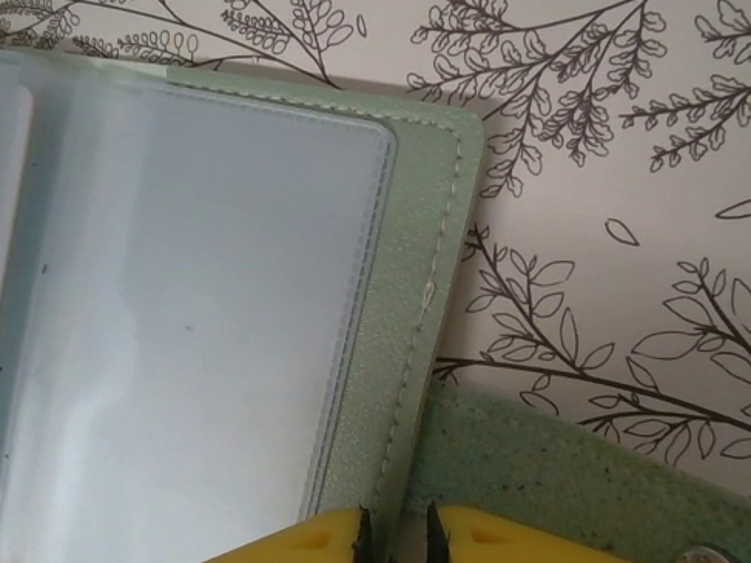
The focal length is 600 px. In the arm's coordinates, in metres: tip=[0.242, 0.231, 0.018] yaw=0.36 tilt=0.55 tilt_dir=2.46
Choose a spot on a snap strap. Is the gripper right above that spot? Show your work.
Snap strap: pixel (589, 475)
Spot straight below the gripper: (406, 527)
Gap right in the picture ≈ 0.028 m
Gap up in the picture ≈ 0.010 m
Picture right, in the arm's axes = (cos(yaw), sin(yaw)) = (cos(0.36), sin(0.36)) = (0.936, 0.352)
Picture up, in the arm's axes = (-sin(yaw), cos(yaw)) = (-0.352, 0.936)
Move = gap right · picture right + gap up · picture up = 0.028 · (0.936, 0.352) + 0.010 · (-0.352, 0.936) = (0.023, 0.019) m
Goal = tip + move = (0.242, 0.231) + (0.023, 0.019) = (0.265, 0.250) m
Distance to move = √(0.023² + 0.019²) = 0.030 m
Lined up (within 0.02 m)? 0.030 ≥ 0.02, so no
